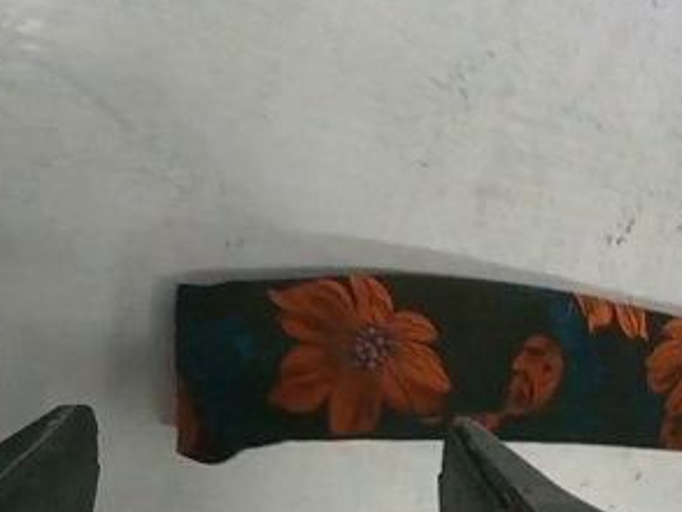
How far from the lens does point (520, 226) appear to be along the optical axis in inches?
9.20

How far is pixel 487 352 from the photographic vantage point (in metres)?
0.211

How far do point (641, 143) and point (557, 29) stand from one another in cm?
4.5

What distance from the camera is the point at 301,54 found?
190 millimetres

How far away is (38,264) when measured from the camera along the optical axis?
16.8cm

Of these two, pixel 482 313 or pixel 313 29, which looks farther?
pixel 482 313

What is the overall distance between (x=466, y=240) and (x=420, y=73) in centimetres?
4.3

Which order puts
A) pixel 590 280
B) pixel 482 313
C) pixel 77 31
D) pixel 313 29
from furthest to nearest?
pixel 590 280, pixel 482 313, pixel 313 29, pixel 77 31

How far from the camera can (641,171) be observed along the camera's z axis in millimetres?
254

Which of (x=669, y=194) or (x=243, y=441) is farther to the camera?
(x=669, y=194)

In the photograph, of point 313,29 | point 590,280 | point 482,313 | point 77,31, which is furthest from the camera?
point 590,280

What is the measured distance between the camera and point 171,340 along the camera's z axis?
187 millimetres

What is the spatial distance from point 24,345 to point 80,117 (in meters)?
0.044

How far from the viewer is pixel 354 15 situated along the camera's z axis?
19.4 centimetres

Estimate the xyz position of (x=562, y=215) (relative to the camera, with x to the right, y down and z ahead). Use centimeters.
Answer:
(5.7, -1.0, 24.1)

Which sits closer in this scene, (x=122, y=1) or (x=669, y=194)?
(x=122, y=1)

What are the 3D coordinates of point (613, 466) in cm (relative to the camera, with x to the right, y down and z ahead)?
(8.3, 6.4, 27.8)

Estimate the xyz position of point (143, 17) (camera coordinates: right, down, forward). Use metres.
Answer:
(-0.036, -0.043, 0.170)

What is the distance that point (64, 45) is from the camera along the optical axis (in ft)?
0.535

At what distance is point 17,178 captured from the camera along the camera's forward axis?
163 mm

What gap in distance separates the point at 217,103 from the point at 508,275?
0.093 m

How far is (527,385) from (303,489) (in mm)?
60

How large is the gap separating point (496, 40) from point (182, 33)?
78 millimetres
